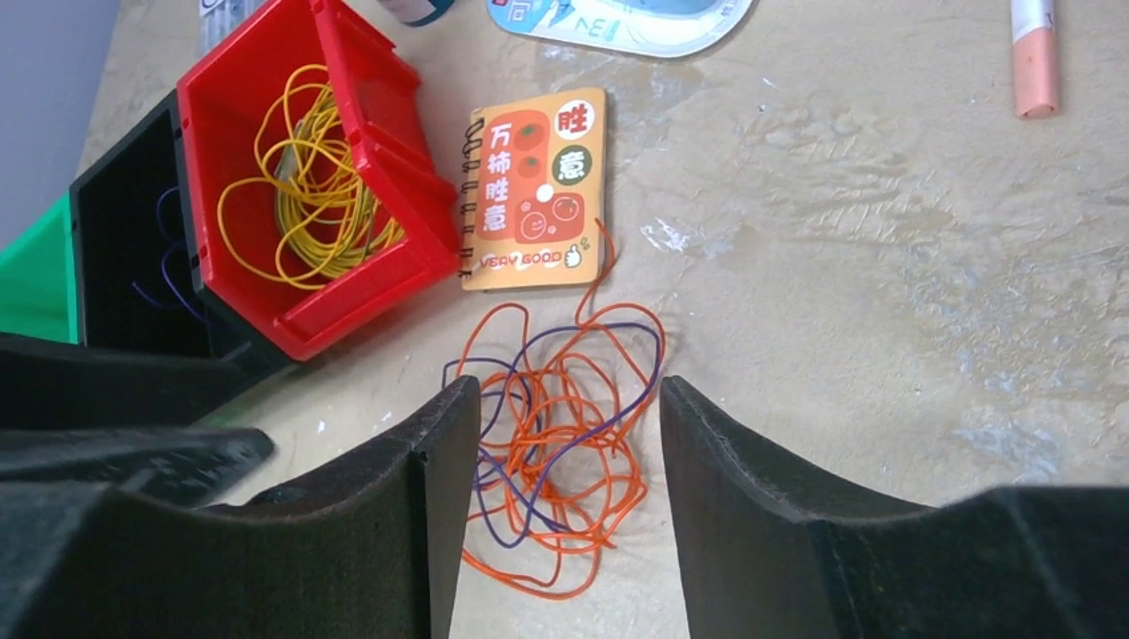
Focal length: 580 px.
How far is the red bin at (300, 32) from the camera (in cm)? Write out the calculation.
Actual size ≈ 13.6 cm
Edge pixels: (189, 189), (433, 167)
Apparent size = √((433 - 189)² + (189 - 167)²) = 245 px
Distance from the camera = focal length · actual size / apparent size = 580 · 13.6 / 245 = 32.2 cm
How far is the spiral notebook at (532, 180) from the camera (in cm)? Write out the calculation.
Actual size ≈ 10.3 cm
Edge pixels: (529, 285), (536, 97)
Apparent size = √((536 - 529)² + (285 - 97)²) = 188 px
Distance from the camera = focal length · actual size / apparent size = 580 · 10.3 / 188 = 31.8 cm
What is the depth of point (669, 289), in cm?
27.2
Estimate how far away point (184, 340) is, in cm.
39.2
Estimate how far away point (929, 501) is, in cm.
21.3
